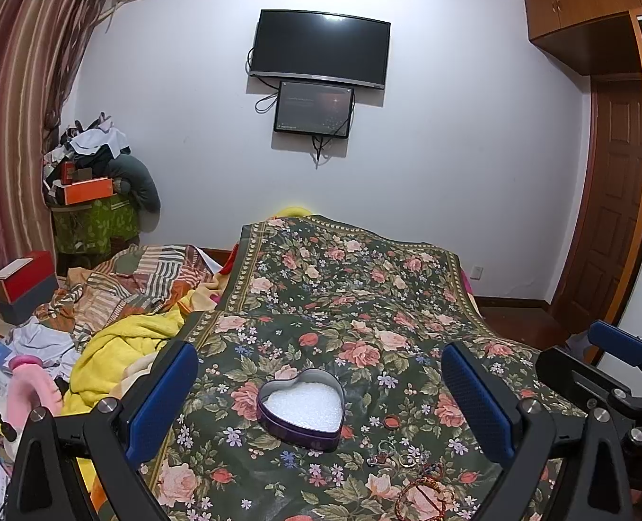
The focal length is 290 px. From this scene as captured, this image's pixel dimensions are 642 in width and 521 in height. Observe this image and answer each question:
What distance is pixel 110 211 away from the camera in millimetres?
1246

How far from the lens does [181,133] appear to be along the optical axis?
56.58 inches

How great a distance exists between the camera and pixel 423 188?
63.39 inches

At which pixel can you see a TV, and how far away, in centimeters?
(318,48), 125.0 centimeters

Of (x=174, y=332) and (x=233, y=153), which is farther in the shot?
(x=233, y=153)

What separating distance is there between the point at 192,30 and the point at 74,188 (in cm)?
114.0

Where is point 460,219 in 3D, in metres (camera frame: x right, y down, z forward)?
(0.885, -0.260, 1.685)

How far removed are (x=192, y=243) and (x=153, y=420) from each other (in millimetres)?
1789

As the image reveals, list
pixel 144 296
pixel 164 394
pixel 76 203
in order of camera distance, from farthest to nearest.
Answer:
pixel 76 203 > pixel 144 296 > pixel 164 394

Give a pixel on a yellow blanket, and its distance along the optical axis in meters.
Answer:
[124,359], 0.375 meters

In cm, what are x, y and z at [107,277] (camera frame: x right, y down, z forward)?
(-70.2, 5.5, 76.7)

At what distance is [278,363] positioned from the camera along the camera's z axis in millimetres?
376

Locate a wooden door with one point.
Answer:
(616, 211)

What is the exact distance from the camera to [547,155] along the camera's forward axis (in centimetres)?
151.9

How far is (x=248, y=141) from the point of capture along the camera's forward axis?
1485 millimetres

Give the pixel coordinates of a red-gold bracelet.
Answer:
(422, 499)

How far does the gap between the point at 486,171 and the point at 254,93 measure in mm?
1467

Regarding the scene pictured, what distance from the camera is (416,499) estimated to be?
0.204 meters

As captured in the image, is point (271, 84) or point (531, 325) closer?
point (271, 84)

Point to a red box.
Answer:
(23,283)

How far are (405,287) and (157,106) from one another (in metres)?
1.672

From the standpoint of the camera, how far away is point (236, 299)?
24.74 inches

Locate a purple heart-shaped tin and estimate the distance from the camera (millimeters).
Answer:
(302, 412), 287 millimeters
